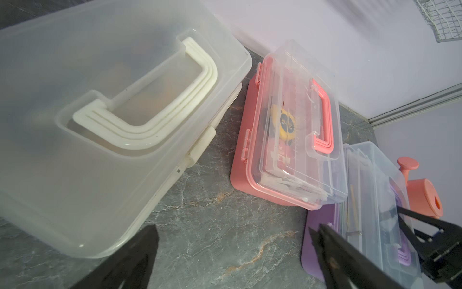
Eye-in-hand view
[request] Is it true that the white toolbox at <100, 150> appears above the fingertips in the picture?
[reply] yes
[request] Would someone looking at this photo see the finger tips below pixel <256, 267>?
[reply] no
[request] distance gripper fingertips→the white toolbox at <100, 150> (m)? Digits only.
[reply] 0.107
